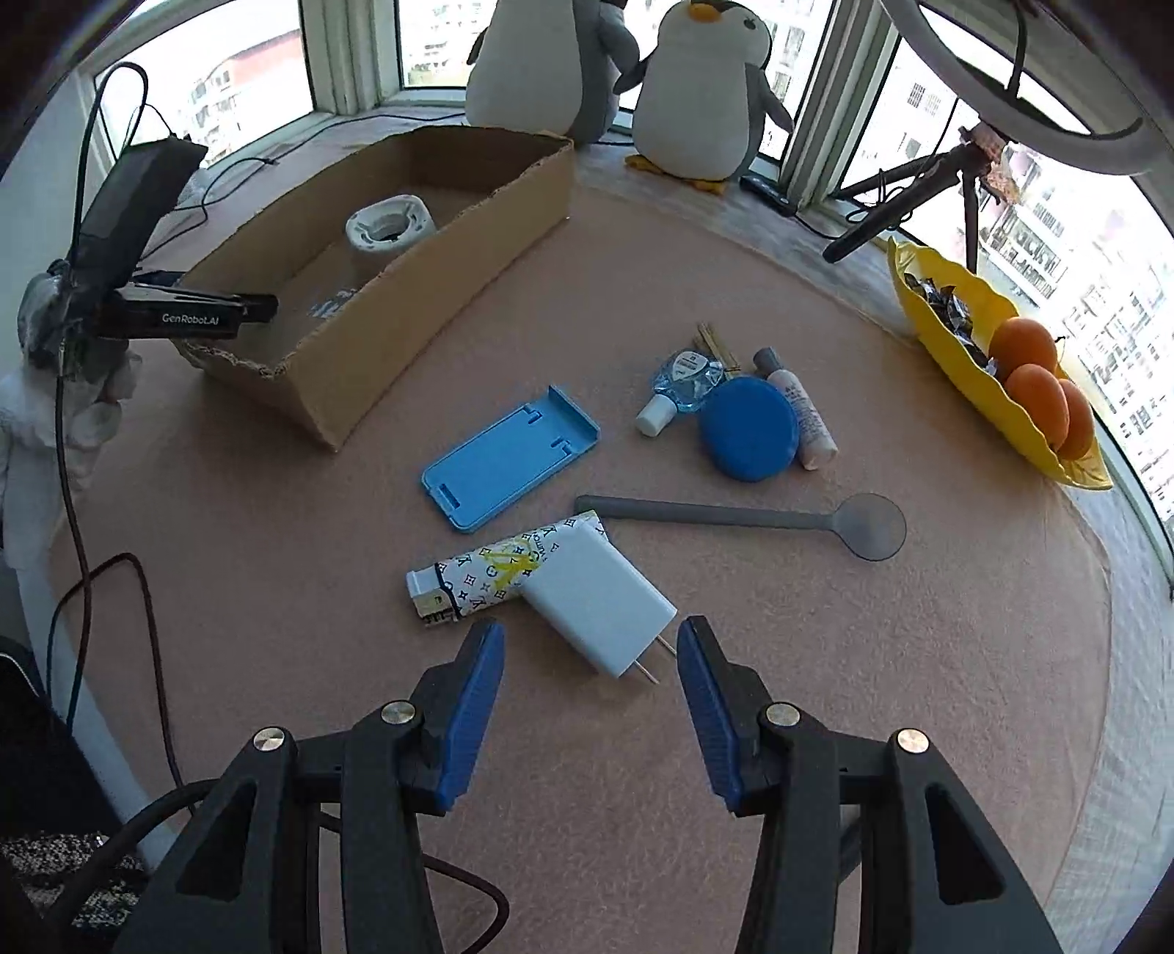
With a gradient filter shading the lower part of the frame, which of the round blue lid or the flat white charger receives heavier shading?
The flat white charger
Looking at a see-through print of this image from the printed side, is the round blue lid to the left or right of the patterned lighter?
Right
Suppose the yellow bowl at <947, 338> gets flicked horizontally so it leaves the picture as soon as possible. Does it go right or left?
Right
If image x increased to the left instead, would the x of the round blue lid minus the x of the patterned lighter be positive or negative?
Negative
In standard image coordinates, where y grows downward, which of the round blue lid or the flat white charger has the larger y value?
The flat white charger
To move the flat white charger onto the spot of the pale pink tube by the shortest path, which way does it go in the image, left or right?
Right
